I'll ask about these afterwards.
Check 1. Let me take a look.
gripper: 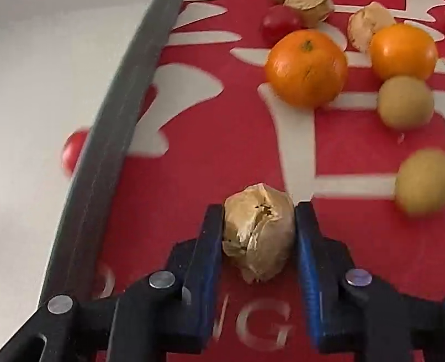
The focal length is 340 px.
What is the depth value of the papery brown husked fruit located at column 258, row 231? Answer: The papery brown husked fruit located at column 258, row 231 sits about 0.102 meters away.
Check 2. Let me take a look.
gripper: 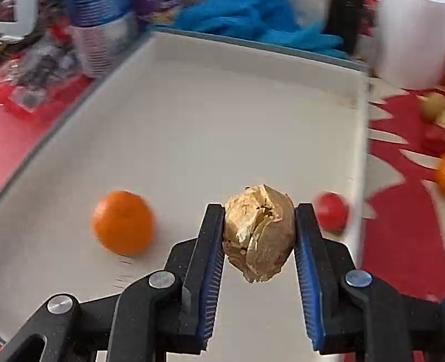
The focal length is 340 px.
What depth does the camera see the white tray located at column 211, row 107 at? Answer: It's about 0.276 meters away.
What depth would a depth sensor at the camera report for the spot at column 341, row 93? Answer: Approximately 0.282 meters.
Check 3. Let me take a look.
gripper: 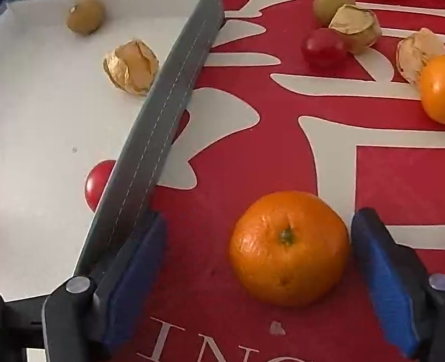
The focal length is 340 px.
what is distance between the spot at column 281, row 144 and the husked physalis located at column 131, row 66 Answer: About 0.084 meters.
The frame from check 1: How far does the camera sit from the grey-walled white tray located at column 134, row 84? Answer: 0.148 meters from the camera.
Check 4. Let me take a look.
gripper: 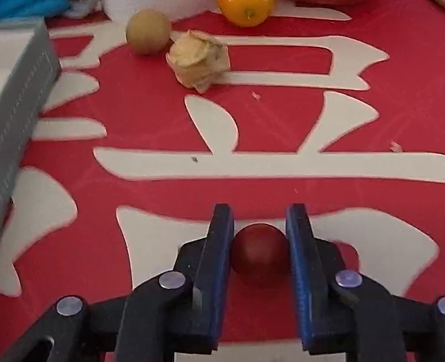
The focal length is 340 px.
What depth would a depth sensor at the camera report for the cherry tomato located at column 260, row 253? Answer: Depth: 0.106 meters.
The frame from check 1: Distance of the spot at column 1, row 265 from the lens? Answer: It's roughly 0.131 meters from the lens.
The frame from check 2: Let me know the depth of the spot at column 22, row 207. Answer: It's about 0.202 meters away.
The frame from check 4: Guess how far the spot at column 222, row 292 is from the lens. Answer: It's about 0.084 meters away.
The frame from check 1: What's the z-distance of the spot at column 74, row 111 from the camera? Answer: Around 0.170 meters.
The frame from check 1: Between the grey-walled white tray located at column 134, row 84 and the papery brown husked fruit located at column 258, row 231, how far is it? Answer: 0.091 meters or so.
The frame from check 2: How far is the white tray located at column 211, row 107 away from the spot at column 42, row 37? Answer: That's roughly 0.211 meters.
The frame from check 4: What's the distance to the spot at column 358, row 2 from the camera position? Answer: About 0.200 meters from the camera.
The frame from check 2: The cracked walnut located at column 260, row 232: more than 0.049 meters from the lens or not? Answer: yes
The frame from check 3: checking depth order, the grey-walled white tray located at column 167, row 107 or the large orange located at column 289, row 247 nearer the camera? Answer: It's the large orange.
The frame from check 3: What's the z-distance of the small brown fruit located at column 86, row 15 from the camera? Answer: Around 0.208 meters.
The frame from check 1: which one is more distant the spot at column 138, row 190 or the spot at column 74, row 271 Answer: It's the spot at column 138, row 190.
